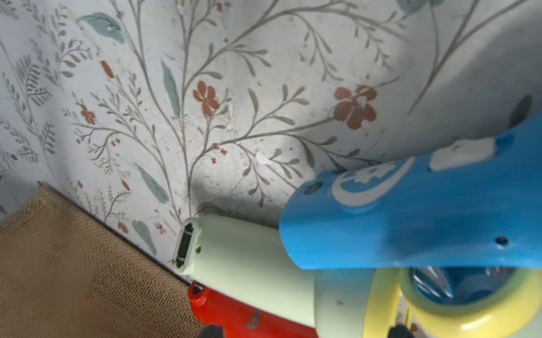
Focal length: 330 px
point (125, 161) depth estimate - 24 centimeters
point (333, 25) distance from viewpoint - 12 centimeters
point (313, 284) distance from viewpoint - 14 centimeters
spatial distance point (125, 161) to point (80, 273) - 9 centimeters
point (333, 25)–point (313, 284) distance - 10 centimeters
